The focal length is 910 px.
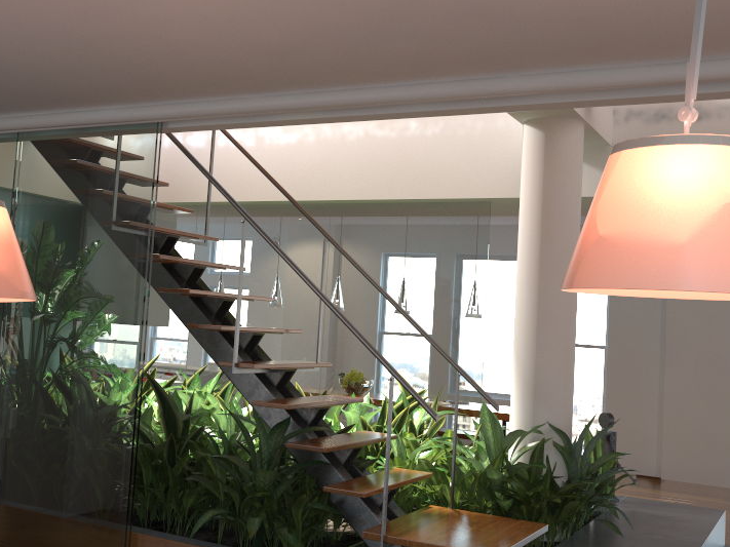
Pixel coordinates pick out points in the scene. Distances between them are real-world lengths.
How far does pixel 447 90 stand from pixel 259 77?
0.74 meters

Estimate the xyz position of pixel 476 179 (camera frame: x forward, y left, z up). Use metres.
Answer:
(5.97, -0.73, 0.62)

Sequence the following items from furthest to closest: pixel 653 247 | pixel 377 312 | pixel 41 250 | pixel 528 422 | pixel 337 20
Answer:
pixel 377 312
pixel 528 422
pixel 41 250
pixel 337 20
pixel 653 247

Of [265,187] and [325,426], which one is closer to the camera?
[325,426]

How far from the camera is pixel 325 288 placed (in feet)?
21.5

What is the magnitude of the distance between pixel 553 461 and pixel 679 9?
2.80 meters

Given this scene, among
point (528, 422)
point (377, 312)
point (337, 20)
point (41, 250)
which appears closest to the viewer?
point (337, 20)

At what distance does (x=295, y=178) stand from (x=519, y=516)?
10.2 feet

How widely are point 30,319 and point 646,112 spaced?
3713 millimetres

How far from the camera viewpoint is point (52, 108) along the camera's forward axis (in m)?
4.31

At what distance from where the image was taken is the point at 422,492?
4803 millimetres

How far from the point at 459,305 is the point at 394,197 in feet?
2.79

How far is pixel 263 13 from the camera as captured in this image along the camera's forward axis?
283cm

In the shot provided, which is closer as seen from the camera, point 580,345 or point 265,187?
point 265,187

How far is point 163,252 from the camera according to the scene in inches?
196

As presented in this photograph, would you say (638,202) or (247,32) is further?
(247,32)

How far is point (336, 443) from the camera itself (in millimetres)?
4138

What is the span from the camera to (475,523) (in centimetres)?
418

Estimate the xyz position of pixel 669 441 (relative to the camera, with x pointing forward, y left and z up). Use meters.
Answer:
(9.72, -3.17, -1.75)

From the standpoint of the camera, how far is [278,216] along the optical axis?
22.3ft

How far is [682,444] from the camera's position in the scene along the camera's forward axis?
967 centimetres

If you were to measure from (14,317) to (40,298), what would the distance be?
20 centimetres

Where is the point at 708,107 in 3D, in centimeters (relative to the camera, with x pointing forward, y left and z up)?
(538, -199, 97)
